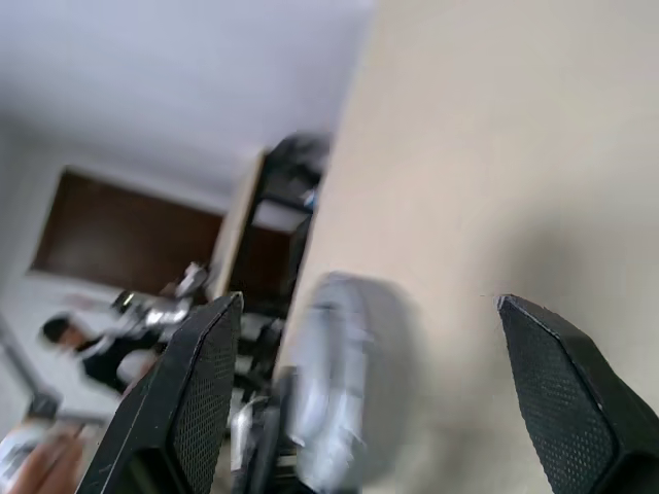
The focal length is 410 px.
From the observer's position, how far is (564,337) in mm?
80

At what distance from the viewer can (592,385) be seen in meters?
0.07

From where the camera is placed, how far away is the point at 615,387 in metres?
0.07

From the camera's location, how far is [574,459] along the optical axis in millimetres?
71

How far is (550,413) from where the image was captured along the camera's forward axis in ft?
0.26

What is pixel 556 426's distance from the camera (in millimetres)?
77

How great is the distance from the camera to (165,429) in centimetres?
6.1

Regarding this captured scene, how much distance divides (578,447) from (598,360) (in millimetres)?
16

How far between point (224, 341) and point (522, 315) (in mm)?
68

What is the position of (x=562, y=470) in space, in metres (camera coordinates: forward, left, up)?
(0.074, -0.044, -0.042)

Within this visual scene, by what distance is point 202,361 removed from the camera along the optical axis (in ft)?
0.24

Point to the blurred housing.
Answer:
(345, 391)

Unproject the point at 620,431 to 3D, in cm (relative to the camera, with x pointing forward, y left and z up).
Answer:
(6.3, -4.7, -2.9)

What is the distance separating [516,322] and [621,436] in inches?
1.38
